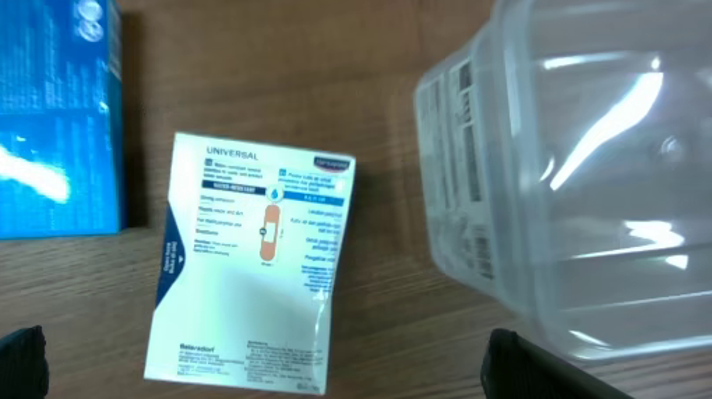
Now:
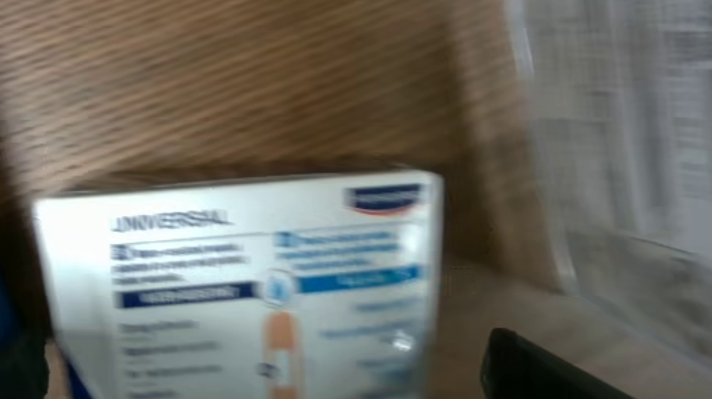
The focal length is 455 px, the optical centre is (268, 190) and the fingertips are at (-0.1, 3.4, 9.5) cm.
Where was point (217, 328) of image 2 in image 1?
[244, 205]
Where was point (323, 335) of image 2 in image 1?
[292, 220]
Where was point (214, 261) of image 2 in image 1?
[250, 175]
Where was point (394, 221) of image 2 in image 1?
[334, 175]
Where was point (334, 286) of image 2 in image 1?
[301, 198]
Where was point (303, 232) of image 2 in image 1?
[291, 171]
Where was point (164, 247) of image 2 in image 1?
[228, 164]
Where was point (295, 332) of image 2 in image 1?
[279, 215]
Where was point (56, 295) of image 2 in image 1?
[174, 175]
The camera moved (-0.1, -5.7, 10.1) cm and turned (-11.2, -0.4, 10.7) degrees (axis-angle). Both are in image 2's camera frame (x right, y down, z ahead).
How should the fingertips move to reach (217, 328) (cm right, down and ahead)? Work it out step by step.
Same point in image 1: (244, 205)
Lens distortion: small
With the camera's turn undone = (244, 205) rotated by (11.2, 0.4, -10.7) degrees = (242, 120)
Shift in y = 120 − 328 = -208 px
Pixels from centre = 120 − 190 = -70 px
Depth = (focal length × move down − pixels from centre × move ahead) / shift = (455 × (-5.7) − (-70) × 10.1) / (-208) = (-2593.5 − (-707)) / (-208) = -1886.5 / (-208) = 9.1 cm
Right of the camera = (x − centre x) × depth / focal length = (217 − 268) × 9.1 / 455 = -1.0 cm
Down from the camera = (y − centre y) × depth / focal length = (328 − 190) × 9.1 / 455 = 2.8 cm
Offset = (right, down, depth) − fingertips = (-1.0, 2.8, 9.1) − (-0.1, 3.4, 9.5) = (-0.9, -0.6, -0.4) cm
Is that point where the fingertips would close? yes
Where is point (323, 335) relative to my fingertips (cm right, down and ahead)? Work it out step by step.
Same point in image 1: (292, 220)
Lens distortion: small
With the camera's turn undone = (292, 220) rotated by (11.2, 0.4, -10.7) degrees = (292, 126)
Shift in y = 126 − 335 = -209 px
Pixels from centre = 126 − 190 = -64 px
Depth = (focal length × move down − pixels from centre × move ahead) / shift = (455 × (-5.7) − (-64) × 10.1) / (-209) = (-2593.5 − (-646.4)) / (-209) = -1947.1 / (-209) = 9.3 cm
Right of the camera = (x − centre x) × depth / focal length = (323 − 268) × 9.3 / 455 = 1.1 cm
Down from the camera = (y − centre y) × depth / focal length = (335 − 190) × 9.3 / 455 = 3.0 cm
Offset = (right, down, depth) − fingertips = (1.1, 3.0, 9.3) − (-0.1, 3.4, 9.5) = (1.2, -0.4, -0.2) cm
Is that point where the fingertips would close? yes
